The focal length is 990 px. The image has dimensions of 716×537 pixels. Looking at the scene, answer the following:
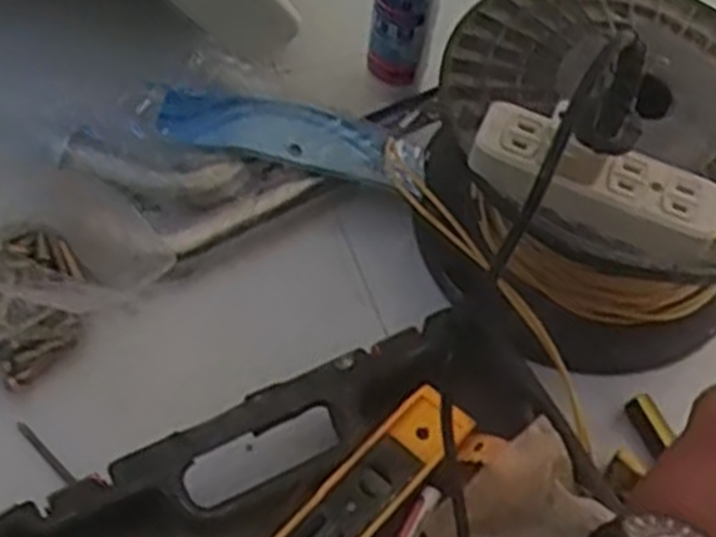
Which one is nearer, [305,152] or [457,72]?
[457,72]

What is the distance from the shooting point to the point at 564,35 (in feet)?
2.153

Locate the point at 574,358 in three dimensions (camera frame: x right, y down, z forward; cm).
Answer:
(14.7, 6.1, 67.2)

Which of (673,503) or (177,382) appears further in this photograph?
(177,382)

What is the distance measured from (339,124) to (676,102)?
0.768 feet

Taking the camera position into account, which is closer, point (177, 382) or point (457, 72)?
point (457, 72)

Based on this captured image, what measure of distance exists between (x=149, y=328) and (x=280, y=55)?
25.7 centimetres

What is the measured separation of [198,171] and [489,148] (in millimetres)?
236

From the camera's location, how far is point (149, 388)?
0.697 m

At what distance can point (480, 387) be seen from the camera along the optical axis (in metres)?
0.608

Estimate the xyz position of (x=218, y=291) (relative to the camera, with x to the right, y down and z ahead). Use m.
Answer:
(-0.099, 0.016, 0.705)

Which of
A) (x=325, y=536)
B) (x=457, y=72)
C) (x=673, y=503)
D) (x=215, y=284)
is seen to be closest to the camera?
(x=673, y=503)

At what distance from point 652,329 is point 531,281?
111 millimetres

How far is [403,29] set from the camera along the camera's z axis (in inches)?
29.18

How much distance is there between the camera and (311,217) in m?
0.745

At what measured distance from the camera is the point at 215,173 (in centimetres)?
70.8

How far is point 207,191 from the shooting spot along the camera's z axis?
709 millimetres

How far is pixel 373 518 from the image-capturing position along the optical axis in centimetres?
54.4

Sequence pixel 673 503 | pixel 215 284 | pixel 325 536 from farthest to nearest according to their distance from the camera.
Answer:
1. pixel 215 284
2. pixel 325 536
3. pixel 673 503

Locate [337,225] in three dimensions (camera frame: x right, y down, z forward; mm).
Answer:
(-15, -33, 764)

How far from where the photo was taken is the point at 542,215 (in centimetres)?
54.4

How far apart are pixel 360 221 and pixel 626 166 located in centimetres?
27.1

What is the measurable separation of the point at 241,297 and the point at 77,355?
12.8cm
